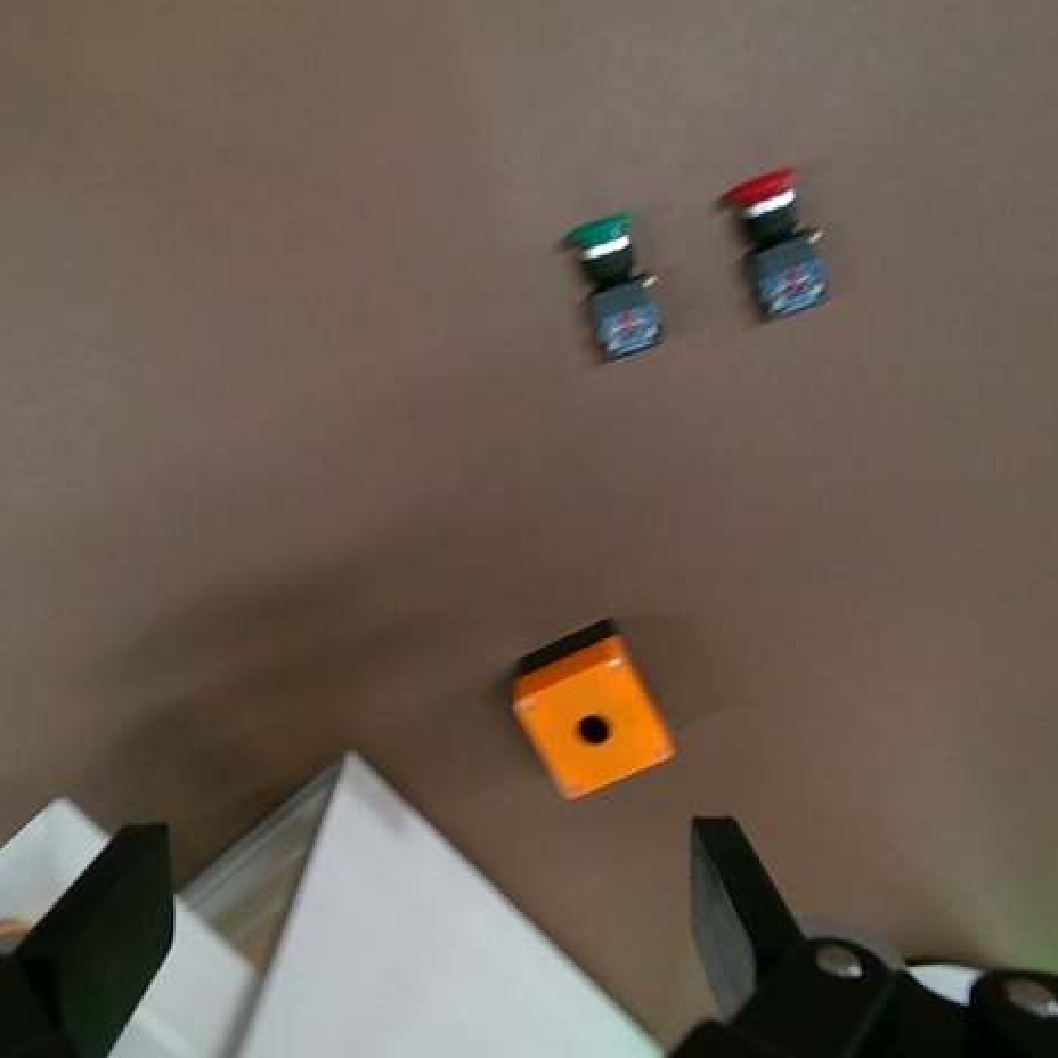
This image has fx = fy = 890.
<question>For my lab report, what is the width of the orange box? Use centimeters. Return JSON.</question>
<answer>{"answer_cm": 7.9}</answer>
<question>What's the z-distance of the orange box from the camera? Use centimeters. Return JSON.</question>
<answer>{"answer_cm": 56.7}</answer>
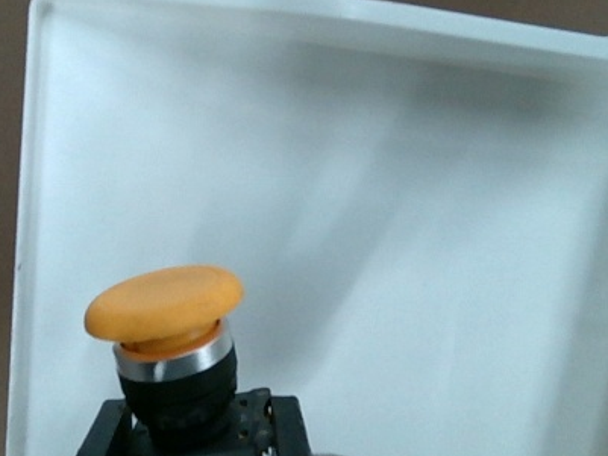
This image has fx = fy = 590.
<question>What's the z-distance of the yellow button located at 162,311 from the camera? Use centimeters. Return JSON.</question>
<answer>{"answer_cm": 14.7}</answer>
